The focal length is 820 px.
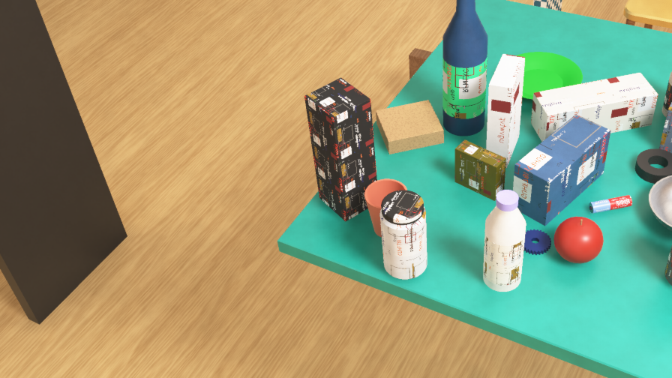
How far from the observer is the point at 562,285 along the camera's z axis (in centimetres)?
121.6

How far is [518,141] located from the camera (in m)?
1.461

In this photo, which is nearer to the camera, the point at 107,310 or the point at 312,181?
the point at 107,310

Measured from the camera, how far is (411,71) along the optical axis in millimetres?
2844

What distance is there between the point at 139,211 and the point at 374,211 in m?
1.672

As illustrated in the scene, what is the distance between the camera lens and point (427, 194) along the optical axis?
1.384 m

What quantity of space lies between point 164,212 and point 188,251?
0.709ft

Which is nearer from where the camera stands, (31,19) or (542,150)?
(542,150)

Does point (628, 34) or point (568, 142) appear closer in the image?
point (568, 142)

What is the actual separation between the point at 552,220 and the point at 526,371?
984 millimetres

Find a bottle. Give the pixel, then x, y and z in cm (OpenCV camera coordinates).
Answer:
(504, 244), at (23.7, 7.7, 114.7)

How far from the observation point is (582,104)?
1409 mm

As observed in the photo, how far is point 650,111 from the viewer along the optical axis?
4.708 feet

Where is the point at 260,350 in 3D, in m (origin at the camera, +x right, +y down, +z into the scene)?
(-0.213, 0.458, 2.311)

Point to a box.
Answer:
[596, 104]

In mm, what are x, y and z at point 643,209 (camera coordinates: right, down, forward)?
(495, 33, 1312)

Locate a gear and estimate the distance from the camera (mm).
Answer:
(536, 247), 1266 mm

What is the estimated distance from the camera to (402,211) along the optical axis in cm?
117.0

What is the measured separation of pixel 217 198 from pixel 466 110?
1497 mm

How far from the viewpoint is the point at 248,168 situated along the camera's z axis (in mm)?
2889
